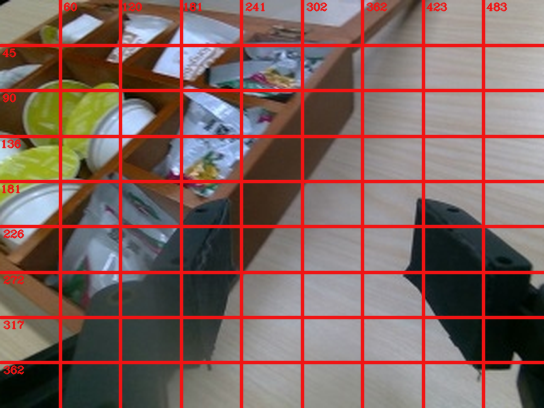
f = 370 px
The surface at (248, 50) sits 23 cm from the camera.
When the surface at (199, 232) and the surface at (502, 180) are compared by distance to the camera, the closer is the surface at (199, 232).
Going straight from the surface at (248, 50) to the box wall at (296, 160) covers 8 cm.
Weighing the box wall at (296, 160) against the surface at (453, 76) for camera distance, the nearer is the box wall at (296, 160).
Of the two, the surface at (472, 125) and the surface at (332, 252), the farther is the surface at (472, 125).
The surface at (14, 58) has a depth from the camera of 30 cm.
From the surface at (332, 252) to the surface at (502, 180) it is 10 cm.
